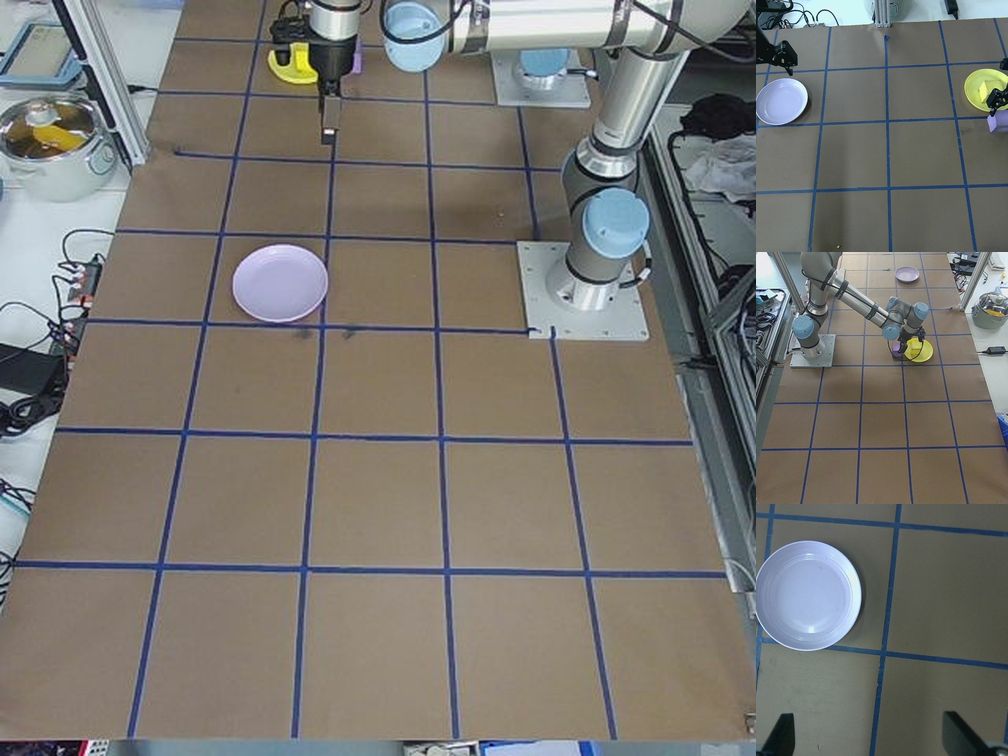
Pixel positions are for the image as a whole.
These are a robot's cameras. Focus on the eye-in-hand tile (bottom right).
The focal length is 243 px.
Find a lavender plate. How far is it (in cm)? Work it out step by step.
Location: (807, 595)
Edges: (807, 541), (807, 650)
Span in the image = 650 − 541 = 109 px
Real span ≈ 19.7 cm
Distance = focal length × real span ÷ span in the image = 243 × 19.7 ÷ 109 = 43.9 cm
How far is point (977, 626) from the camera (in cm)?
44.0
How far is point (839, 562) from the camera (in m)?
0.443
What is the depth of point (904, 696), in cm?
45.1
